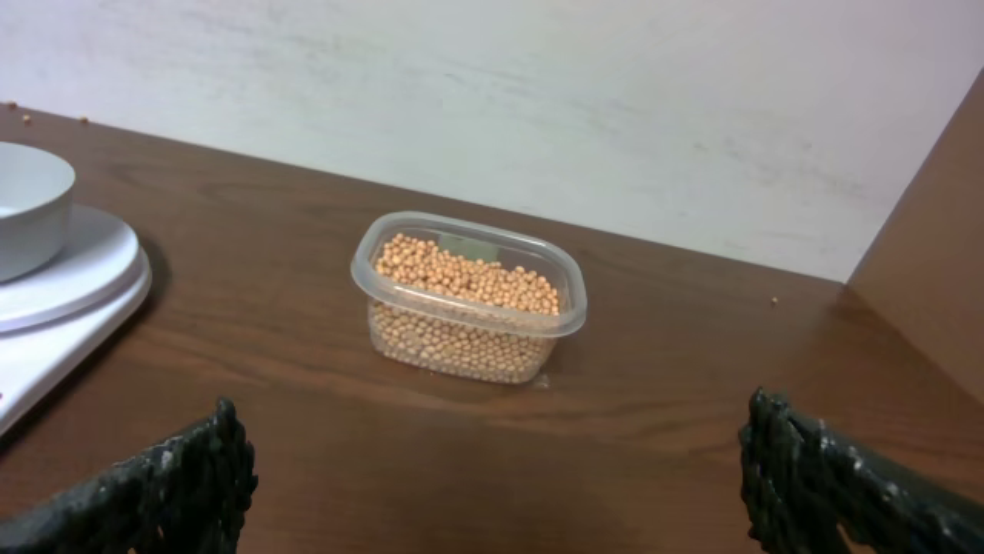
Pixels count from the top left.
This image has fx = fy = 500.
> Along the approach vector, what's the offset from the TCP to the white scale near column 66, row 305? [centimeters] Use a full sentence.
The approach depth from the fingertips to the white scale near column 66, row 305 is about 17.0 centimeters.
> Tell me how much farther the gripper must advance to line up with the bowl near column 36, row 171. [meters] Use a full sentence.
The forward distance from the fingertips along the tool axis to the bowl near column 36, row 171 is 0.228 meters.
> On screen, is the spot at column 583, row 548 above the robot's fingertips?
No.
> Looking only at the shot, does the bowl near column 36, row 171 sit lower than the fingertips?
No.
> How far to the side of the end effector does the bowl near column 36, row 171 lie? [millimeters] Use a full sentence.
The sideways correction needed to align the end effector with the bowl near column 36, row 171 is 278 millimeters left.
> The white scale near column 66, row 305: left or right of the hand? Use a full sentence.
To bring the tool in line with the white scale near column 66, row 305, nudge it left.
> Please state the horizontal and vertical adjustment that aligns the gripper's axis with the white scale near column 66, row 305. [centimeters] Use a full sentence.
The alignment correction needed for the white scale near column 66, row 305 in the gripper's frame is 23.6 centimeters left and 5.9 centimeters down.
